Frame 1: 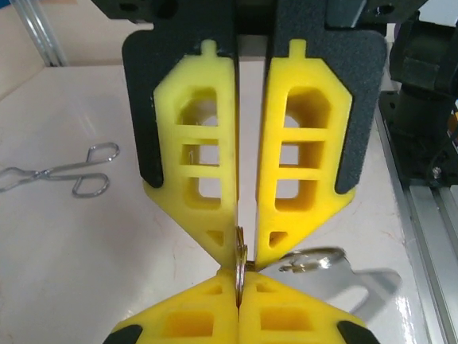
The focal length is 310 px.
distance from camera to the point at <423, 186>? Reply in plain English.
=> Looks like 0.346 metres.
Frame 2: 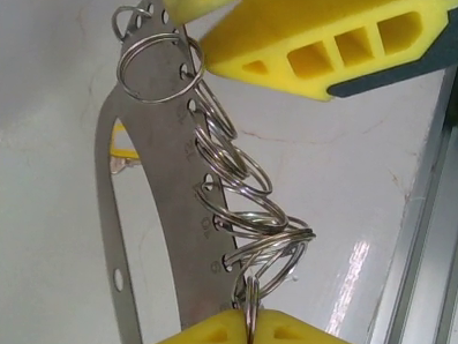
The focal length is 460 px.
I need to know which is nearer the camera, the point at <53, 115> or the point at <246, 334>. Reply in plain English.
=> That would be the point at <246, 334>.
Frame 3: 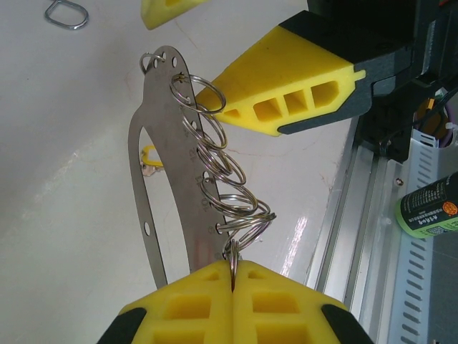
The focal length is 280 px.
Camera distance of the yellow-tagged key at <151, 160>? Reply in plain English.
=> 0.277 metres or so.
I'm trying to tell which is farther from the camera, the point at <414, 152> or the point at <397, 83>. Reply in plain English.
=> It's the point at <414, 152>.
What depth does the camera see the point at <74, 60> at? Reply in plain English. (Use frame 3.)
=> It's 0.311 metres away.
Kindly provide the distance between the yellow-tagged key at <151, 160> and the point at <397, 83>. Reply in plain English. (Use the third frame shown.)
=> About 0.221 metres.
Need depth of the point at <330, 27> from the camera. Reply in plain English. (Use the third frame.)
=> Around 0.121 metres.
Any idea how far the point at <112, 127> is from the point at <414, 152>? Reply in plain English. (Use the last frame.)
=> The distance is about 0.373 metres.
